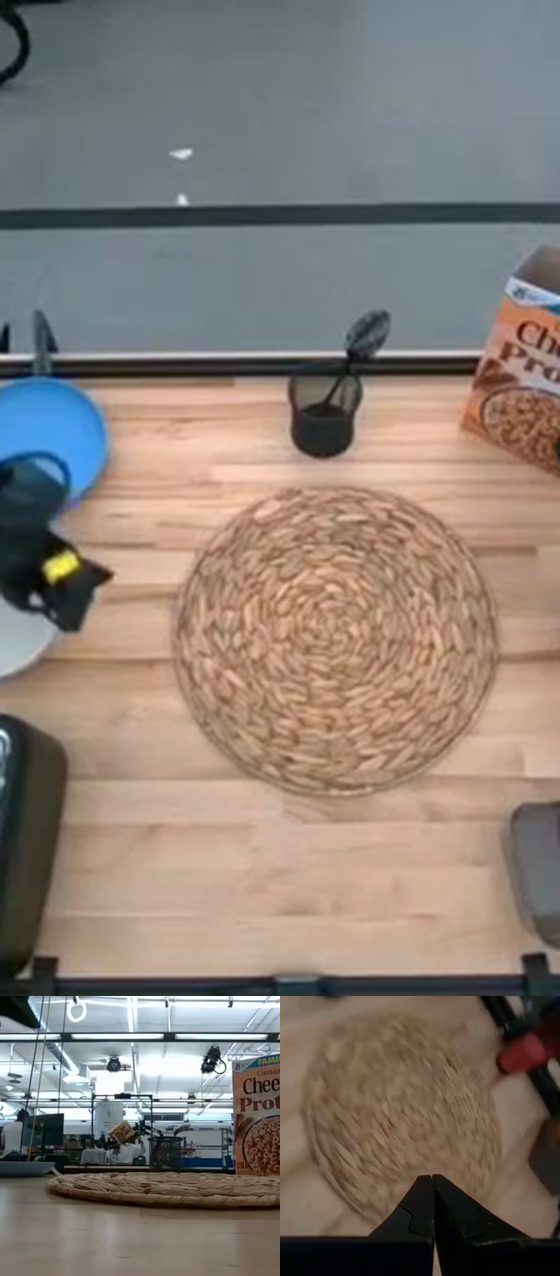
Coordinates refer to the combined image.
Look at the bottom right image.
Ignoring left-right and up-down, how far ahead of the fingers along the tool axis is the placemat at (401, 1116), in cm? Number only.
29
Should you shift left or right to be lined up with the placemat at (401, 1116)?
left
